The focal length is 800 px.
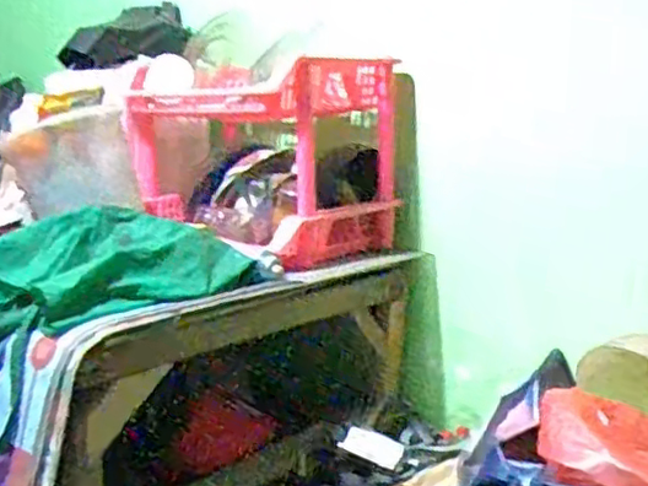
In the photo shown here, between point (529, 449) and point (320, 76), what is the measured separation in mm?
678

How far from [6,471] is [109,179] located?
0.549 meters

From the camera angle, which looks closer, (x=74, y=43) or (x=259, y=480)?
(x=259, y=480)

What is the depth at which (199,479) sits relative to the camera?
1240 millimetres

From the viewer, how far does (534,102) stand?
1.892m

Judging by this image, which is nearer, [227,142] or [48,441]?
[48,441]

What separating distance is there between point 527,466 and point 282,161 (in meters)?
0.679

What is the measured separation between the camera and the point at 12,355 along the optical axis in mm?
1095

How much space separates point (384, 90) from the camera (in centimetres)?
143.8

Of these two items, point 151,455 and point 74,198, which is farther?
point 74,198

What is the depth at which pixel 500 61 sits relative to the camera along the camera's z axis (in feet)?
6.448

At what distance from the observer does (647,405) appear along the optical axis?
1.083m

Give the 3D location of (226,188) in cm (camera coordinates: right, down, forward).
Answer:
(-18.2, -10.2, 149.7)

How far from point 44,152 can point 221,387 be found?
468mm

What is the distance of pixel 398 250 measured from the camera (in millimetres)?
1436

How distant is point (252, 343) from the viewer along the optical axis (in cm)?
126.5

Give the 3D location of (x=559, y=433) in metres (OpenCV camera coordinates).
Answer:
(0.294, 0.239, 1.003)

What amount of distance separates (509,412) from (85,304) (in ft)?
1.937

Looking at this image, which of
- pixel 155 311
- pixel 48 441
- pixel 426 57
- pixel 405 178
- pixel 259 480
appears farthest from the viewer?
pixel 426 57

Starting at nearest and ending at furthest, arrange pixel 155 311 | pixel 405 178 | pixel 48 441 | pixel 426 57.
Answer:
pixel 48 441 < pixel 155 311 < pixel 405 178 < pixel 426 57

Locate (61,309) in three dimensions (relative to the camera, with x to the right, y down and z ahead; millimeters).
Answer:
(-350, 89, 1074)

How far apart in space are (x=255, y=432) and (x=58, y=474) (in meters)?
0.350

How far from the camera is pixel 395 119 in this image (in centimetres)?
144.6
